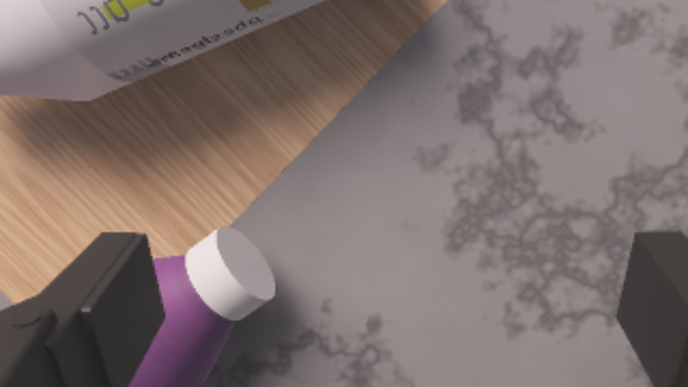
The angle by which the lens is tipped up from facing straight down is 12°.
